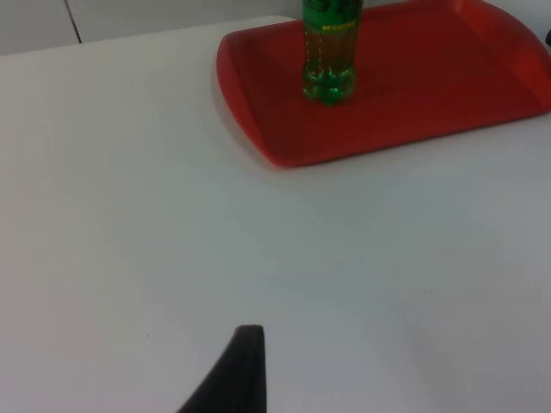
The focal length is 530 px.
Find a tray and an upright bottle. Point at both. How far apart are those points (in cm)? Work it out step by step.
Tray: pixel (412, 113), depth: about 60.4 cm
Upright bottle: pixel (328, 52), depth: about 56.5 cm
Offset in the image plane: about 11.5 cm
Depth offset = 60.4 - 56.5 = 3.9 cm
Distance = sqrt(offset in the image plane^2 + depth offset^2) = sqrt(11.5^2 + 3.9^2) = 12.1 cm
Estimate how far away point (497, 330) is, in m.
0.432
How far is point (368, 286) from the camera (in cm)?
46.1
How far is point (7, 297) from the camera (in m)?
0.460
